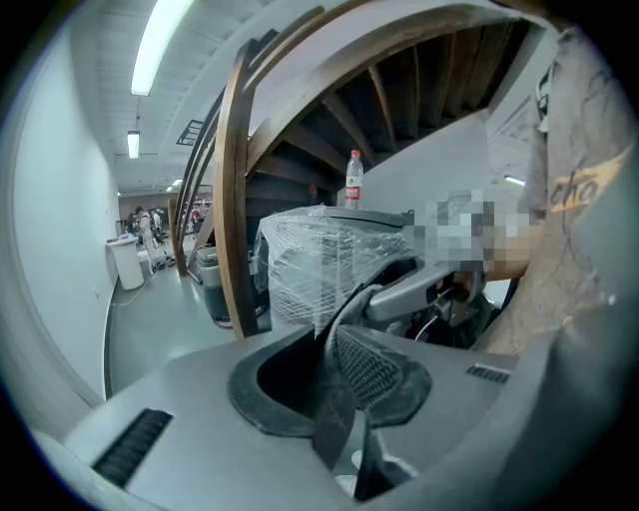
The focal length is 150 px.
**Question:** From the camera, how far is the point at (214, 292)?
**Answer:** about 106.6 centimeters

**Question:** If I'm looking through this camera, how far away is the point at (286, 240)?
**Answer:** about 55.0 centimeters

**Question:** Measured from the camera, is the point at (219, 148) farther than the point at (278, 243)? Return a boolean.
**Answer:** true

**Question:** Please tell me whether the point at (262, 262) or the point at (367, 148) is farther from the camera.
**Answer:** the point at (367, 148)

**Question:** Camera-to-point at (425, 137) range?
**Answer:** about 111.3 centimeters

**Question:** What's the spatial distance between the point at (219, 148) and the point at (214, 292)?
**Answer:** about 105.6 centimeters

